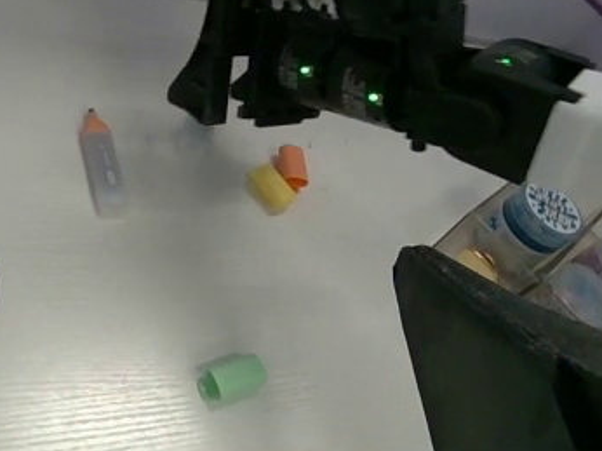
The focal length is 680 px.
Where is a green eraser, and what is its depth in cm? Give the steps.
Location: (230, 376)
Edges: (197, 389), (263, 367)
Apparent size = sqrt((263 - 197)^2 + (389 - 367)^2) = 70 px
Actual size ≈ 4.8 cm
Depth = focal length * actual size / apparent size = 680 * 4.8 / 70 = 46.6 cm
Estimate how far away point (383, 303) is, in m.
0.567
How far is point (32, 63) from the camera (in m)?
0.580
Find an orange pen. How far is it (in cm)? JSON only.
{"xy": [105, 161], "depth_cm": 53.0}
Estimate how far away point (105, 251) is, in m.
0.498
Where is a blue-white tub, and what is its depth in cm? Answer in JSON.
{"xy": [548, 215], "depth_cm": 60.0}
